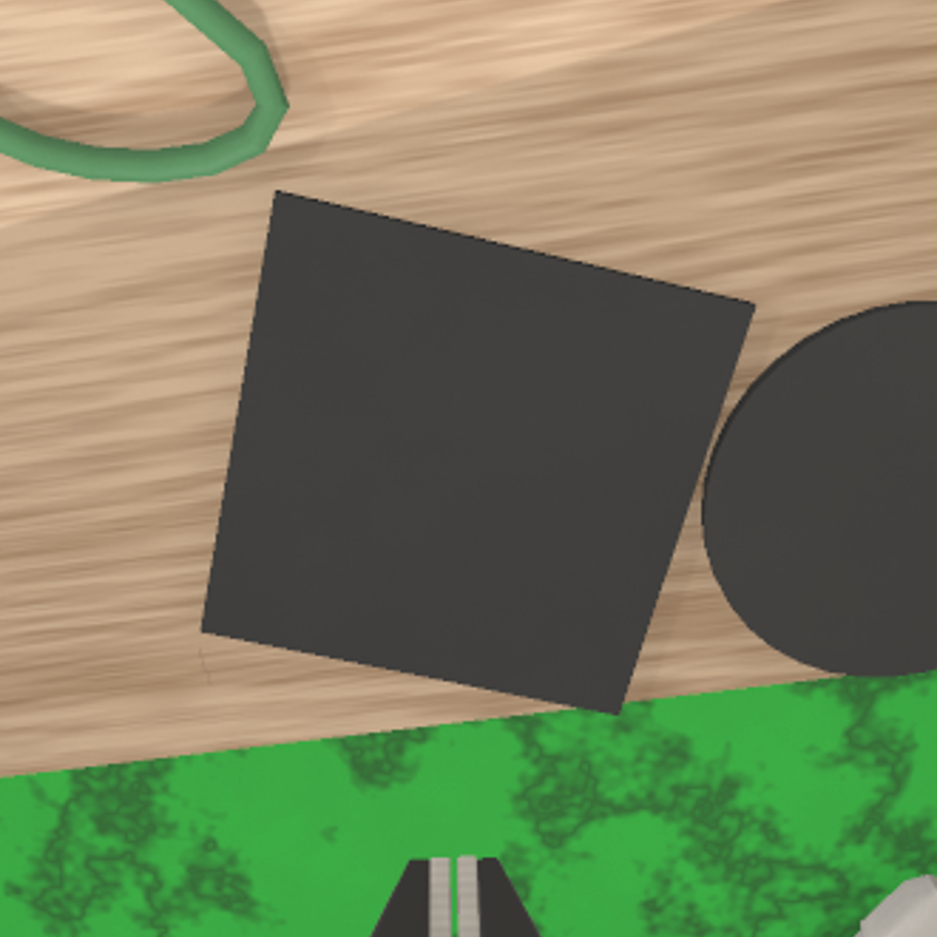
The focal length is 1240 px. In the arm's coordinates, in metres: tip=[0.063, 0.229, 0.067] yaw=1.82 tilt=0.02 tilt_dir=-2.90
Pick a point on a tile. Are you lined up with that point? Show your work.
Tile: at (461, 455)
Where the gripper would land: (447, 479)
Gap right in the image ~ 0.003 m
Gap up in the image ~ 0.005 m
Image right, in the arm's axes = (cos(yaw), sin(yaw)) = (cos(1.82), sin(1.82)) = (-0.247, 0.969)
Image up, in the arm's axes = (-sin(yaw), cos(yaw)) = (-0.969, -0.247)
Move = gap right * image right + gap up * image up = 0.003 * (-0.247, 0.969) + 0.005 * (-0.969, -0.247) = (-0.006, 0.002) m
New position = tip + move = (0.063, 0.229) + (-0.006, 0.002) = (0.057, 0.231) m
Distance to move = sqrt((-0.006)**2 + 0.002**2) = 0.006 m
Lined up (within 0.02 m)? 0.006 < 0.02, so yes
